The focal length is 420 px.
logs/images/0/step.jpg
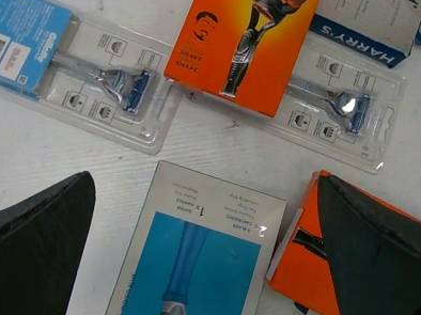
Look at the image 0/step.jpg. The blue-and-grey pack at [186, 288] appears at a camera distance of 33.5 centimeters.
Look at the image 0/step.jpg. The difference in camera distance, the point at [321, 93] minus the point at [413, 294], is 30.2 centimeters.
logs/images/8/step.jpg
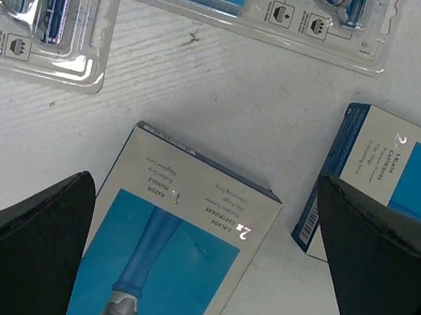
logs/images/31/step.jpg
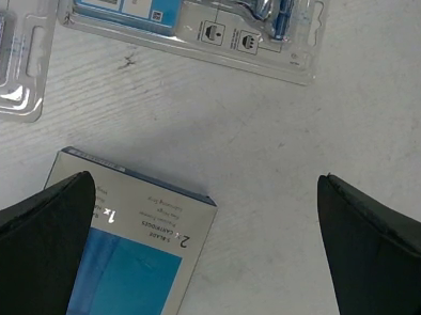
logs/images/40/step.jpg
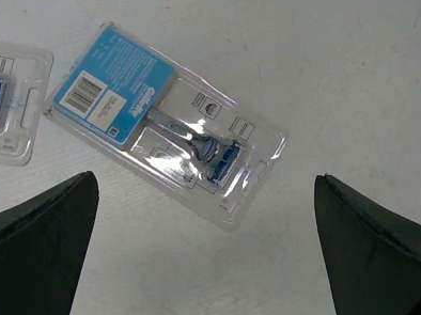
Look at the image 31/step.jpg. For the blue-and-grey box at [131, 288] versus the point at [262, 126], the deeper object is the point at [262, 126].
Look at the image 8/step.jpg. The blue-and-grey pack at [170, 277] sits 28.3 centimeters from the camera.
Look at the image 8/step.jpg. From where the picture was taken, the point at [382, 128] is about 27.9 centimeters away.
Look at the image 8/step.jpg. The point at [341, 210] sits 12.2 centimeters from the camera.
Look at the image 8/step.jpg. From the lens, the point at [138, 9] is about 28.4 centimeters away.
